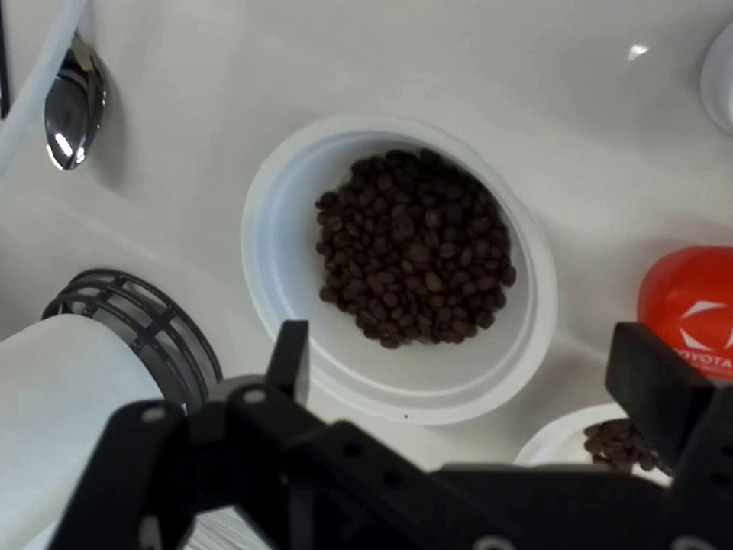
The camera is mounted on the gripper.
Q1. Distance, the beans at (413,247) to the spot at (582,487)? Roughly is fine.
A1. about 7 in

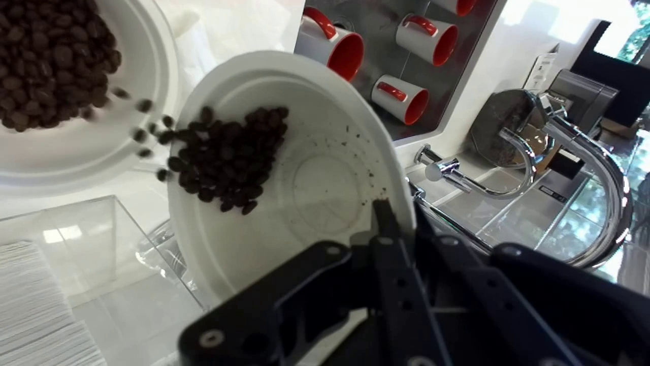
Q2. Distance, the white bowl at (325,152) to the spot at (126,277)? Roughly is fine.
A2. about 13 in

